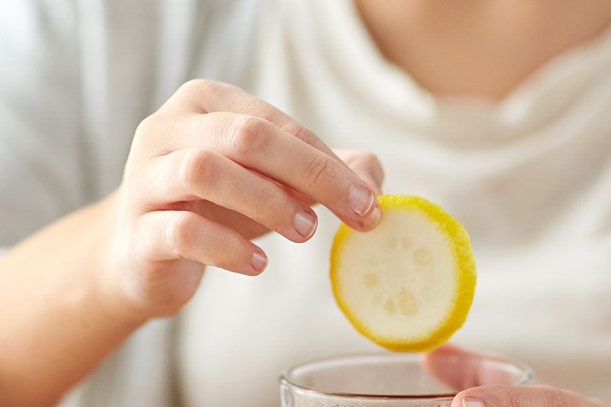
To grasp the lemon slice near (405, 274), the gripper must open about 5 cm.
